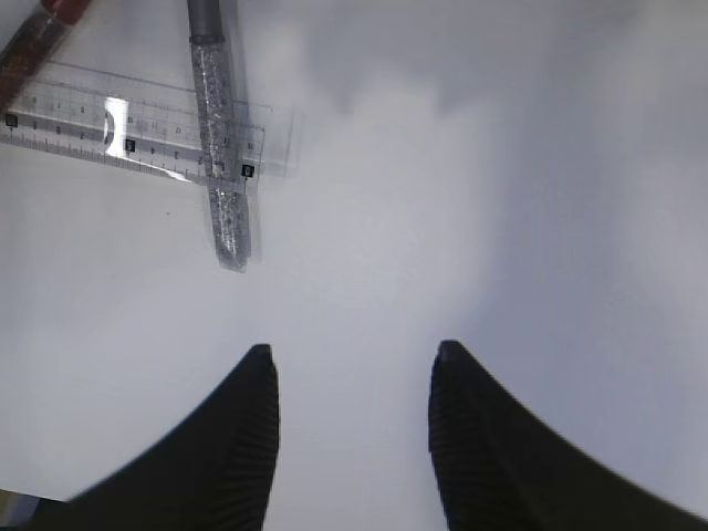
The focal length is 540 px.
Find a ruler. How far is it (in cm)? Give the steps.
Pixel: (124, 122)
Endpoints: (16, 99), (263, 152)
Size in the image = sqrt((263 - 16)^2 + (152 - 99)^2) = 253 px
Actual size ≈ 10.3 cm
Distance from the camera = focal length * actual size / size in the image = 540 * 10.3 / 253 = 22.0 cm
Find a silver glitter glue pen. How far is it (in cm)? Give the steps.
Pixel: (210, 58)
Endpoints: (202, 137), (236, 133)
Size in the image = sqrt((236 - 202)^2 + (137 - 133)^2) = 34 px
Actual size ≈ 1.4 cm
Distance from the camera = focal length * actual size / size in the image = 540 * 1.4 / 34 = 22.2 cm
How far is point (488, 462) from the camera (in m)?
0.079
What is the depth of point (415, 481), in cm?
29.3
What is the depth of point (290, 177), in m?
0.241
